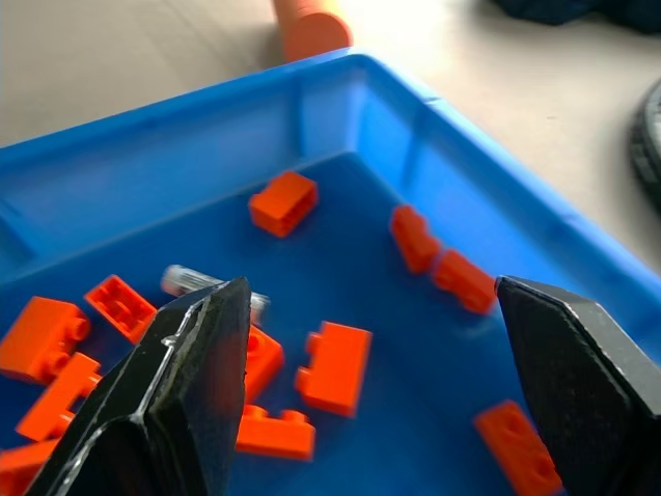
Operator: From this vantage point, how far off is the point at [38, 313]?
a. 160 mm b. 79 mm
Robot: a. 160 mm
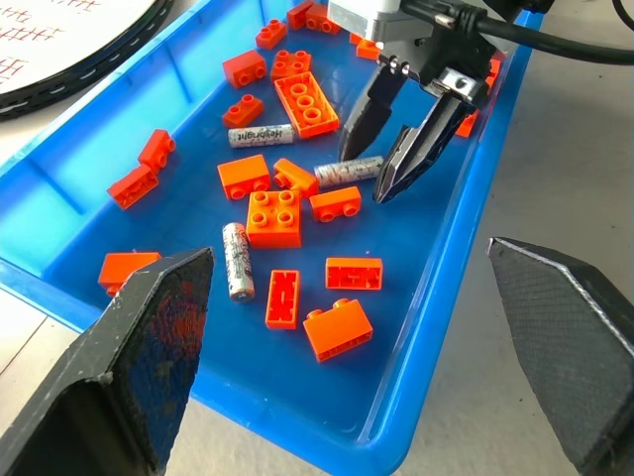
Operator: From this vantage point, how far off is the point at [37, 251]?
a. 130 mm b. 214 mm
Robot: b. 214 mm
